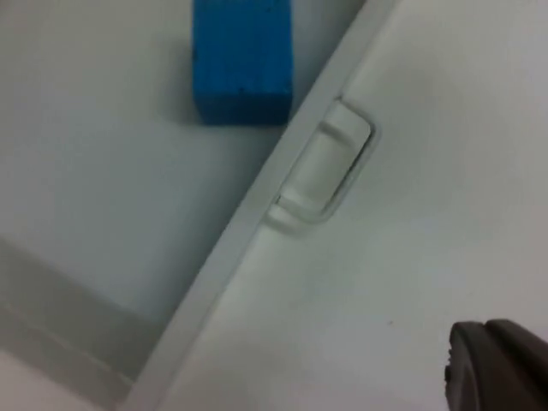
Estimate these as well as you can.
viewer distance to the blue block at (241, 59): 27 cm
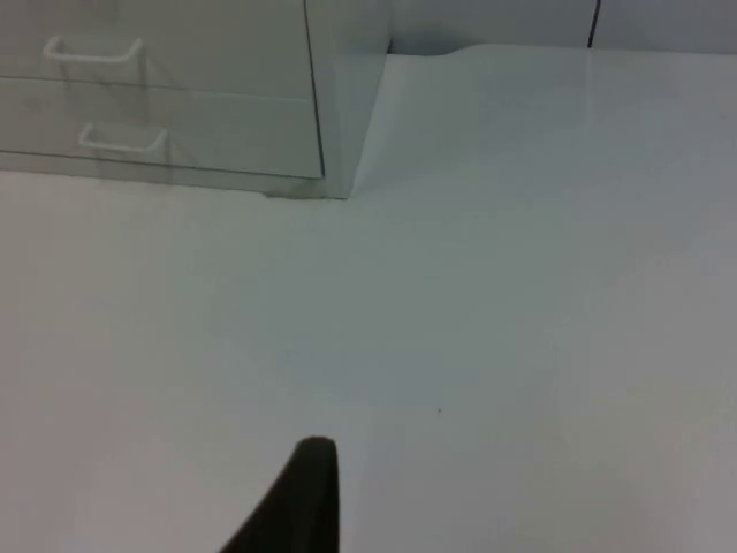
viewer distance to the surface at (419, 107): 66 cm
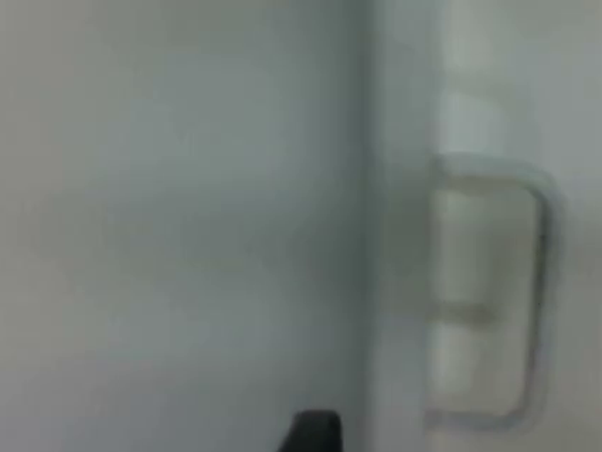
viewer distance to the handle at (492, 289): 24 cm
